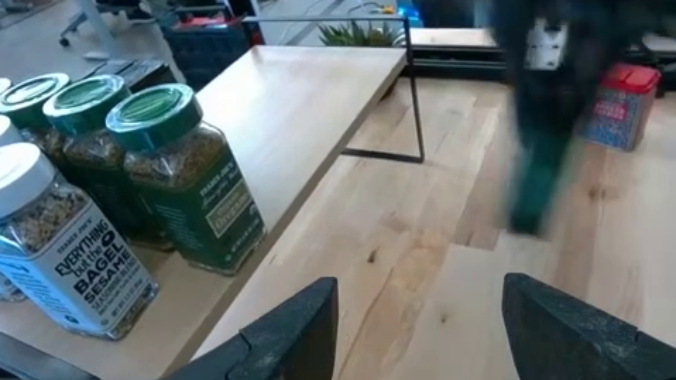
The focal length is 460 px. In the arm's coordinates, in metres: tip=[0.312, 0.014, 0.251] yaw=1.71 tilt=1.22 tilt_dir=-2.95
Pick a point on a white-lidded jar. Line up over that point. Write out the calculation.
White-lidded jar: pixel (40, 240)
Spot straight below the gripper: below the image
Gap right in the image ≈ -0.171 m
Gap up in the image ≈ 0.079 m
Image right, in the arm's axes = (cos(yaw), sin(yaw)) = (cos(1.71), sin(1.71)) = (-0.139, 0.990)
Image up, in the arm's axes = (-sin(yaw), cos(yaw)) = (-0.990, -0.139)
Move = gap right * image right + gap up * image up = -0.171 * (-0.139, 0.990) + 0.079 * (-0.990, -0.139) = (-0.054, -0.180) m
Goal = tip + move = (0.312, 0.014) + (-0.054, -0.180) = (0.258, -0.166) m
Distance to move = sqrt((-0.054)^2 + (-0.180)^2) = 0.188 m
Lined up before the move (within 0.02 m)? 0.188 >= 0.02, so no
